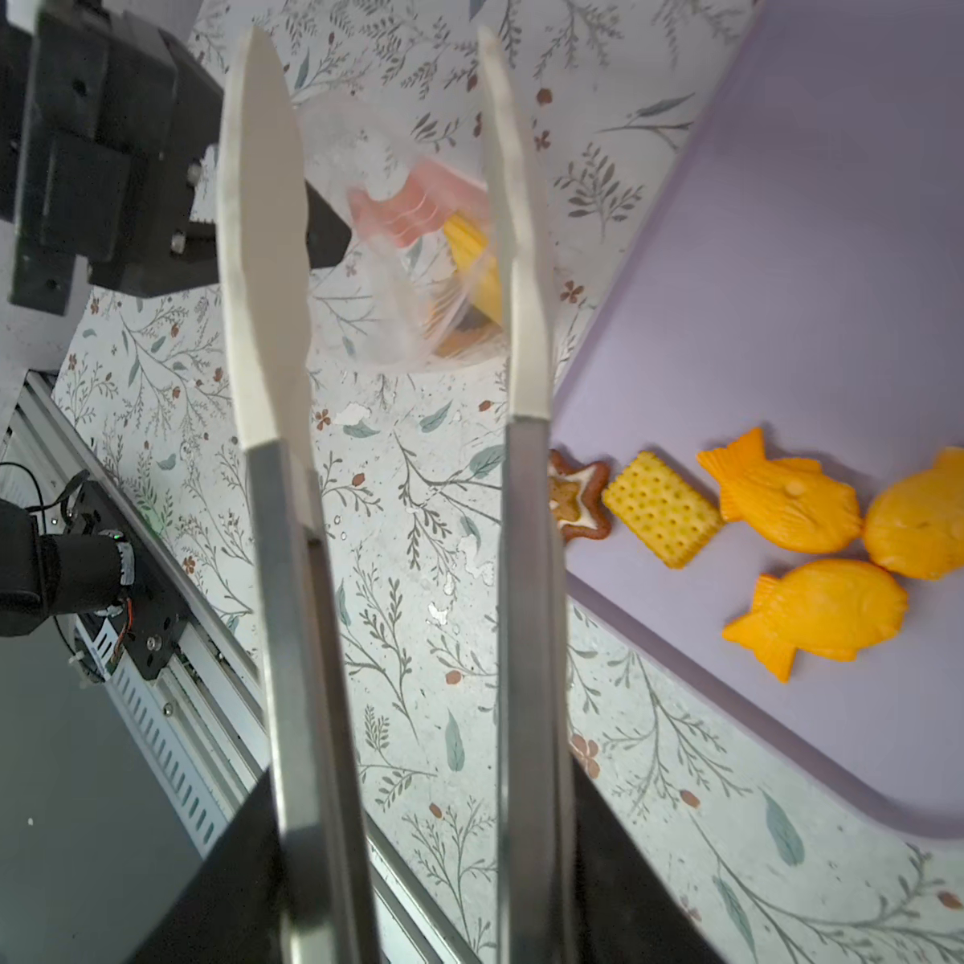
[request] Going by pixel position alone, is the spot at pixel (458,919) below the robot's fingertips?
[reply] Yes.
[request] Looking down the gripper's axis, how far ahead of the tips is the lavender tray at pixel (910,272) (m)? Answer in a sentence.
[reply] The lavender tray at pixel (910,272) lies ahead of the gripper tips, along the gripper axis, by 0.174 m.
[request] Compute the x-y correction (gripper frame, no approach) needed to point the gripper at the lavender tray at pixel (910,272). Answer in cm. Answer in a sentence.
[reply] The in-plane displacement from the gripper axis to the lavender tray at pixel (910,272) amounts to 20.0 cm to the right and 5.7 cm up.
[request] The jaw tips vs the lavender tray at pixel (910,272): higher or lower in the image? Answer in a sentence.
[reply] The jaw tips are lower in the image.
